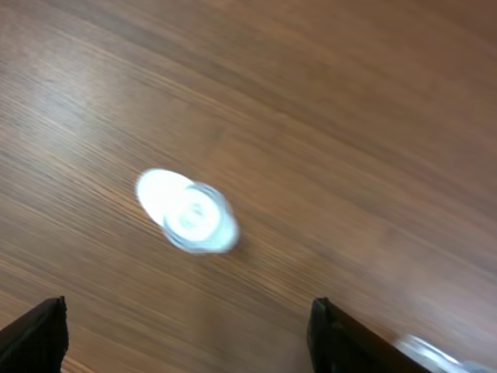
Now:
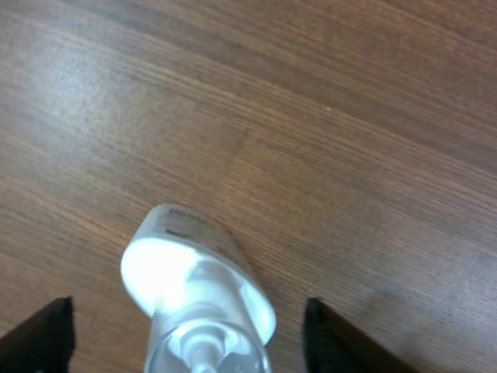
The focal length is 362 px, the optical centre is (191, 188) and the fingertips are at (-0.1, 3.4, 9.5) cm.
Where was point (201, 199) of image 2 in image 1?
[187, 174]
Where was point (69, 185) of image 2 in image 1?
[89, 158]
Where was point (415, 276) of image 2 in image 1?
[343, 243]
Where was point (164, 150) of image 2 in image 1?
[163, 137]
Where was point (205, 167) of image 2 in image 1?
[192, 150]
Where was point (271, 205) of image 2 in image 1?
[238, 182]
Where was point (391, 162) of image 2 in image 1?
[325, 157]
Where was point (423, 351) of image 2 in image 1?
[348, 301]
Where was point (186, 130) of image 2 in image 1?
[180, 123]
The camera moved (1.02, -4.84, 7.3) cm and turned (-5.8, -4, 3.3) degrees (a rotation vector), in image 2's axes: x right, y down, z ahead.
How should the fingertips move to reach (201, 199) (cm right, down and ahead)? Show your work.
In image 1: (187, 174)
Lens distortion: small
Without the rotation = (187, 174) rotated by (5.8, 4, -3.3) degrees = (211, 137)
Disparity in y = 137 - 199 = -62 px
Pixels from centre = 137 - 188 = -51 px
Depth = (focal length * move down - pixels from centre * move ahead) / disparity = (362 * (-4.84) - (-51) * 7.3) / (-62) = (-1752.08 - (-372.3)) / (-62) = -1379.78 / (-62) = 22.3 cm
Right of the camera = (x - centre x) * depth / focal length = (201 - 191) * 22.3 / 362 = 0.6 cm
Down from the camera = (y - centre y) * depth / focal length = (199 - 188) * 22.3 / 362 = 0.7 cm
From the fingertips = (right, down, depth) - fingertips = (0.6, 0.7, 22.3) - (-0.1, 3.4, 9.5) = (0.7, -2.7, 12.8) cm
If I closed now, would that point be between the fingertips? no
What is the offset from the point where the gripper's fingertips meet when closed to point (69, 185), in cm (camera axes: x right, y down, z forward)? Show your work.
In image 1: (89, 158)
Lens distortion: small
Without the rotation = (89, 158) rotated by (5.8, 4, -3.3) degrees = (112, 127)
Disparity in y = 127 - 185 = -58 px
Pixels from centre = 127 - 188 = -61 px
Depth = (focal length * move down - pixels from centre * move ahead) / disparity = (362 * (-4.84) - (-61) * 7.3) / (-58) = (-1752.08 - (-445.3)) / (-58) = -1306.78 / (-58) = 22.5 cm
Right of the camera = (x - centre x) * depth / focal length = (69 - 191) * 22.5 / 362 = -7.6 cm
Down from the camera = (y - centre y) * depth / focal length = (185 - 188) * 22.5 / 362 = -0.2 cm
From the fingertips = (right, down, depth) - fingertips = (-7.6, -0.2, 22.5) - (-0.1, 3.4, 9.5) = (-7.5, -3.6, 13.0) cm
If I closed now, would that point be between the fingertips? no
